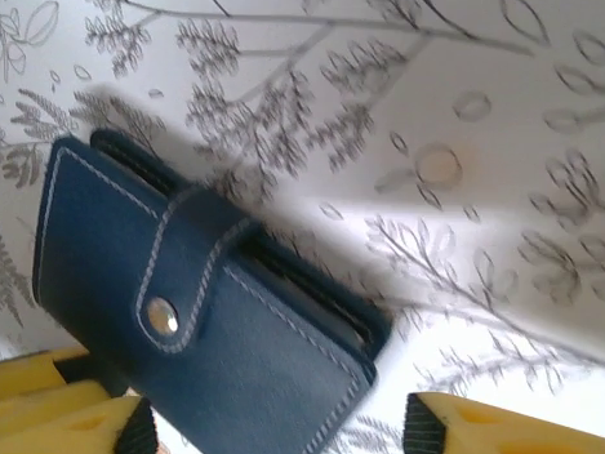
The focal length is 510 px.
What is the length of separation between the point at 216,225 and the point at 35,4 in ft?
0.30

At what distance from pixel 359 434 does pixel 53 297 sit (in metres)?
0.10

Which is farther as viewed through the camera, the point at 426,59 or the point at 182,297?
the point at 182,297

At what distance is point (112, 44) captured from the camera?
0.14 metres

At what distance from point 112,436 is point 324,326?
54 millimetres

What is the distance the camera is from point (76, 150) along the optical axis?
13.2 cm

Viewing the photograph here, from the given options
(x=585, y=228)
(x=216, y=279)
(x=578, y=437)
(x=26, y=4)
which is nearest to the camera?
(x=578, y=437)

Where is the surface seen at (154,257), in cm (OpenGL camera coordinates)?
(-3.8, -0.8, -12.8)

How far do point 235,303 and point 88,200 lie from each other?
5.1 cm

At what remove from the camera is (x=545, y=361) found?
0.11m

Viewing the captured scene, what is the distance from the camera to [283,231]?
131 millimetres

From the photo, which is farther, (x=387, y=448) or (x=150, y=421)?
(x=387, y=448)

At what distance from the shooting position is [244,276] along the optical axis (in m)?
0.12

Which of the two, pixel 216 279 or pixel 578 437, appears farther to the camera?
pixel 216 279

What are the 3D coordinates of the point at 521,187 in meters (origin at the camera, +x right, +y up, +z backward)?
(0.042, 0.008, -0.099)

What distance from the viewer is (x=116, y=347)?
0.500 ft

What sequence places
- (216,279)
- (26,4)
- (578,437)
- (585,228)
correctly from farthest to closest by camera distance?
(26,4)
(216,279)
(585,228)
(578,437)

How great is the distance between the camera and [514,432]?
74mm

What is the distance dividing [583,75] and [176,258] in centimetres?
9.4

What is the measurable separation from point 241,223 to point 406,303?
4.4cm

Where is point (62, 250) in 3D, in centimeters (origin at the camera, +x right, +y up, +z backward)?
(-7.2, -0.7, -14.7)

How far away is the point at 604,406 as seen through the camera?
0.11 meters

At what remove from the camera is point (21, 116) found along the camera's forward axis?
6.60 inches
